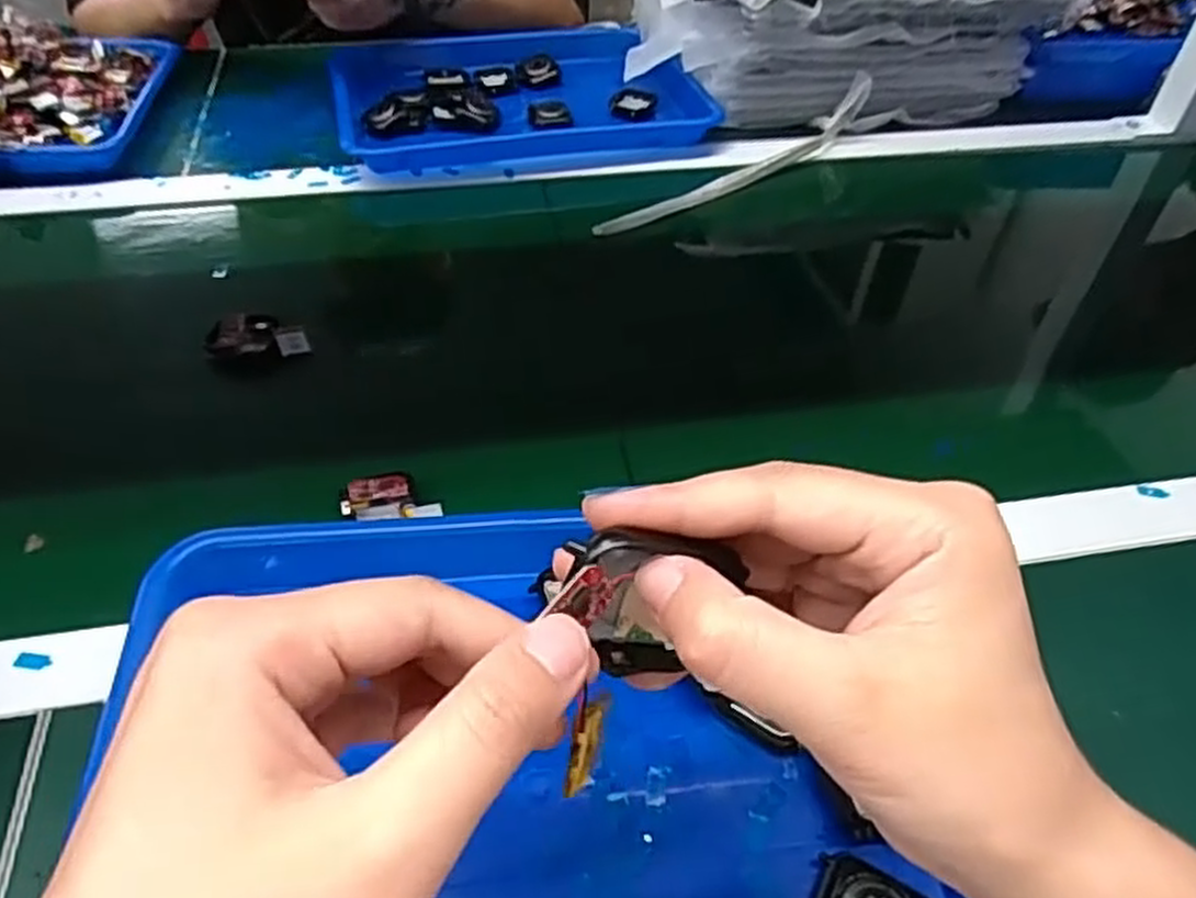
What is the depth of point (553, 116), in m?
0.758
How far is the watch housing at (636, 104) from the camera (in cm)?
78.1
